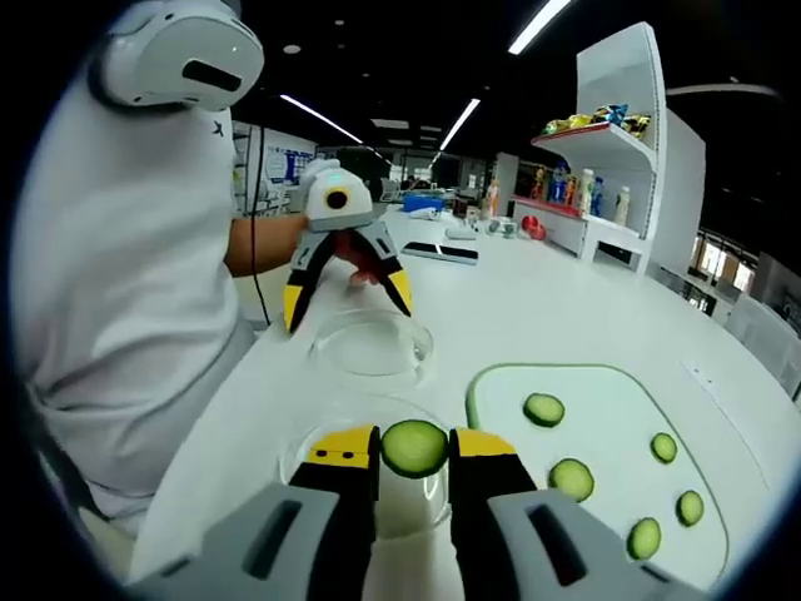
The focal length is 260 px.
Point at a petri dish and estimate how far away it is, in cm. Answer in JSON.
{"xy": [368, 349], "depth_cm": 23.8}
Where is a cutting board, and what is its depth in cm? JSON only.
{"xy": [607, 428], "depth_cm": 15.1}
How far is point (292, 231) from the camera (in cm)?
34.3
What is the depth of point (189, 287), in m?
0.166
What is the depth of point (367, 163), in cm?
579.3
